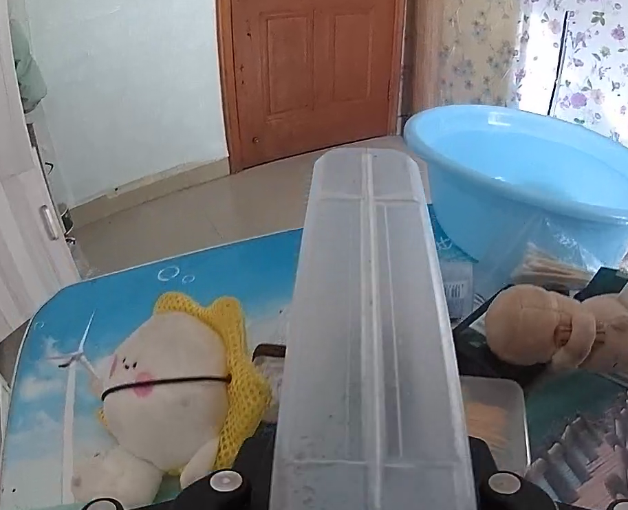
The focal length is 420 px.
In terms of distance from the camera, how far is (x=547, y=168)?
0.41m

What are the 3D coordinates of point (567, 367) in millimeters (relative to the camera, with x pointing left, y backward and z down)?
(-134, -190, 58)

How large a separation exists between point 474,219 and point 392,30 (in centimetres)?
179.4

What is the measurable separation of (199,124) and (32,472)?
1.56 m

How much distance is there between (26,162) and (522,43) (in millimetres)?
1647

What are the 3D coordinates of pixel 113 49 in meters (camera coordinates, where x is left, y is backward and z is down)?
(0.719, -1.248, -0.730)

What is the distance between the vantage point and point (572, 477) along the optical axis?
0.17 m

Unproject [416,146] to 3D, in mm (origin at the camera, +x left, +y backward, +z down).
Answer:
(-76, -307, -83)

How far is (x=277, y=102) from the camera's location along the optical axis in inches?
66.68

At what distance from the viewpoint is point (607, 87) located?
111.5 cm

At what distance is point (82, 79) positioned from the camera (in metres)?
1.24

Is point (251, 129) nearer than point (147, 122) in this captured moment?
No

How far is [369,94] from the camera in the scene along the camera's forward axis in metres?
1.89

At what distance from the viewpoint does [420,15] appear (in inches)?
65.21

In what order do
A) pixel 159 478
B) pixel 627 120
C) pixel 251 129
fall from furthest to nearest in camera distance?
pixel 251 129 → pixel 627 120 → pixel 159 478

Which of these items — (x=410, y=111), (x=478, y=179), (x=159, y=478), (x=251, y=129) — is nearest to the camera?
(x=159, y=478)

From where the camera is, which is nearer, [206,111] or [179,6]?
[179,6]

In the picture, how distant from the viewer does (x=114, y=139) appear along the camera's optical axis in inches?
56.09

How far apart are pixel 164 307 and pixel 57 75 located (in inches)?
55.74

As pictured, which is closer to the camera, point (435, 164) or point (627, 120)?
point (435, 164)

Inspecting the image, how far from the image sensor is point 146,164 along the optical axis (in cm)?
154.7

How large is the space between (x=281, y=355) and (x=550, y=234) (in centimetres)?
19.3

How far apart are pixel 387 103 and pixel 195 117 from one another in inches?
37.04
